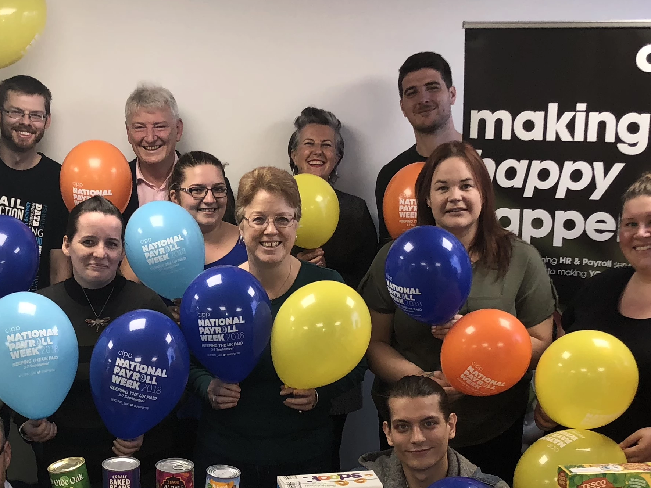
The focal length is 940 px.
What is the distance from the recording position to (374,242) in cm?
439

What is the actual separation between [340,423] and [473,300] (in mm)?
914

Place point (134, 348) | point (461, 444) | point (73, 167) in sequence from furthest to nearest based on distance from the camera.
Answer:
point (73, 167), point (461, 444), point (134, 348)

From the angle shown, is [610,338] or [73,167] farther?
[73,167]

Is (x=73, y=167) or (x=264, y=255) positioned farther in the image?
(x=73, y=167)

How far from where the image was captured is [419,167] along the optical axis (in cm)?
405

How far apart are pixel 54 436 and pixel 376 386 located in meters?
1.22

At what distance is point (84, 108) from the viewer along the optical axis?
4.70 metres

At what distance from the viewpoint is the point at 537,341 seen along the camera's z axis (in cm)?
326

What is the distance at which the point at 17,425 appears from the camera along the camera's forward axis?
356 cm

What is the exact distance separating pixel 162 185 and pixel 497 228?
150 centimetres

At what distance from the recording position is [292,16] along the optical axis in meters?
4.79

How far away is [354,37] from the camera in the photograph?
15.8 ft

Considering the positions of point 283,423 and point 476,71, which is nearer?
point 283,423

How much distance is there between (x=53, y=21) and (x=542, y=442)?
3122 mm

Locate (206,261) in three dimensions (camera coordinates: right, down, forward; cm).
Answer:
(-46, 7, 365)

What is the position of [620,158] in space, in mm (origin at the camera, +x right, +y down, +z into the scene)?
(1099, -307, 3797)

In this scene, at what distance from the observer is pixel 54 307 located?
2.90 metres

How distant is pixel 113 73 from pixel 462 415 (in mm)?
2535

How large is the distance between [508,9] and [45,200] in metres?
2.43

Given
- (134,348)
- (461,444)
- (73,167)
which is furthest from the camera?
(73,167)

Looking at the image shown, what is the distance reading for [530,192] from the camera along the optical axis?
3.79 m

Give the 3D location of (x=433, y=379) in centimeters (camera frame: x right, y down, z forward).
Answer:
(34, 43, 298)
